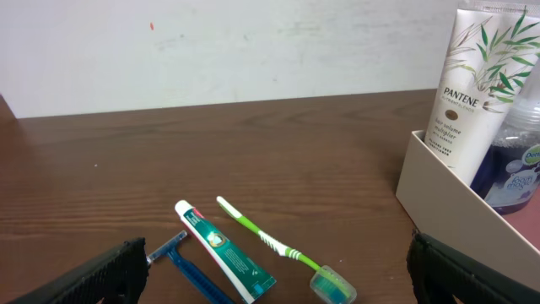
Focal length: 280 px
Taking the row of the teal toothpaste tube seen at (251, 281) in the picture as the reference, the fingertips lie above it.
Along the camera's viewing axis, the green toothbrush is 23.5 centimeters out.
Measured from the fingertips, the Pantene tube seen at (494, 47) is 22.1 centimeters away.
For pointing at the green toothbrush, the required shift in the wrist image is down.
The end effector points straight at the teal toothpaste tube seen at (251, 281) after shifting 1.7 centimeters left and 14.3 centimeters down.
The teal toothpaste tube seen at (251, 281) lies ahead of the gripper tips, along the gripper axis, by 10.1 centimeters.
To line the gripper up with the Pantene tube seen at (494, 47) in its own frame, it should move 16.2 centimeters right and 5.4 centimeters up.
